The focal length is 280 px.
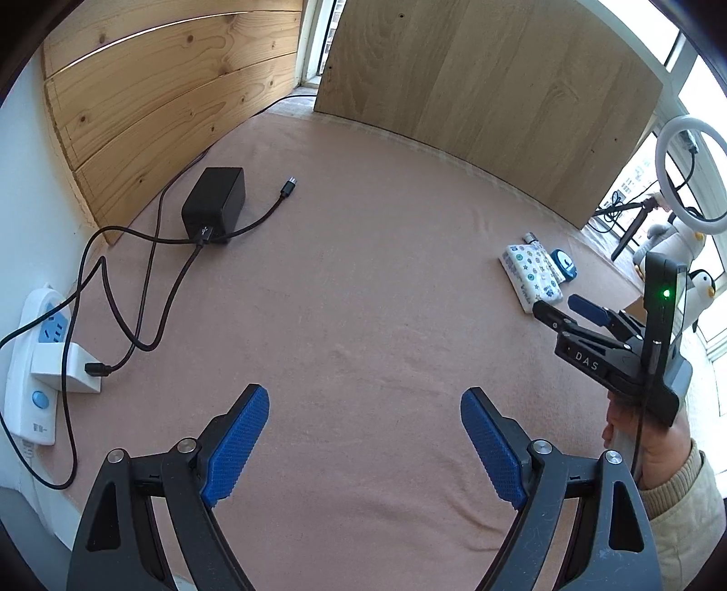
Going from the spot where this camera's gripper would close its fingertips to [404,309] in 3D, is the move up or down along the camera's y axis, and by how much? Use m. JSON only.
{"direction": "up", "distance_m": 0.035}

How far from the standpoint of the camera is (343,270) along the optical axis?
0.738 feet

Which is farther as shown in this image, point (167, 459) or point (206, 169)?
point (206, 169)

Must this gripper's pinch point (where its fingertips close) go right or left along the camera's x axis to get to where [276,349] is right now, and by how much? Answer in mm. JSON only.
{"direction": "left", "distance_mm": 59}

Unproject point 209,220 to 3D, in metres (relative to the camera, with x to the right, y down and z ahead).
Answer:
(-0.117, -0.067, 0.179)

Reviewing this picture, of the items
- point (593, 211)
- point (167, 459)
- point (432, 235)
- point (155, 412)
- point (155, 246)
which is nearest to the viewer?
point (167, 459)

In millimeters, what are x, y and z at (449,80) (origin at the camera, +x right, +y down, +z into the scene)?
(124, -339, 296)

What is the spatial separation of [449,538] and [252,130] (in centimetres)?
48.8

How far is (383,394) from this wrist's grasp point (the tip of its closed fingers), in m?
0.06

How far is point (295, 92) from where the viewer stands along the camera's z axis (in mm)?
400

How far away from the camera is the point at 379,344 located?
20.1cm

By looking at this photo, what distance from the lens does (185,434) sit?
0.14 metres

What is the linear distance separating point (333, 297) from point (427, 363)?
87mm

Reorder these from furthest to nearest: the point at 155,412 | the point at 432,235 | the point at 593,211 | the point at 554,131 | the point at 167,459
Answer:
the point at 593,211
the point at 554,131
the point at 432,235
the point at 155,412
the point at 167,459

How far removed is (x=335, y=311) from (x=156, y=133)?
251mm

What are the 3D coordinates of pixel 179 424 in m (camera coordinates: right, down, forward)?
(-0.119, 0.073, 0.139)

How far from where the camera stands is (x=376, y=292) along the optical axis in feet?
0.73

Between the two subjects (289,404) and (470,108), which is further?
(470,108)

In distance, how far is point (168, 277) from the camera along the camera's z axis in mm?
183

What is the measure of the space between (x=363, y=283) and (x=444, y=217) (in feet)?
0.46

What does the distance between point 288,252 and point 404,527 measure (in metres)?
0.22

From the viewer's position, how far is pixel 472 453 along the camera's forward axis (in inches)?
6.94

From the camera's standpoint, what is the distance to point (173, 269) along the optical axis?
7.37 inches

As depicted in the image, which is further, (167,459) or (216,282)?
(216,282)

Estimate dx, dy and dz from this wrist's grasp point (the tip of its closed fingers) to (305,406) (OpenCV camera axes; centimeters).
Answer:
(-3.8, 2.7, 3.7)

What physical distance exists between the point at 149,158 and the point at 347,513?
1.115 ft

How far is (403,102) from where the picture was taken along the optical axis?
337mm
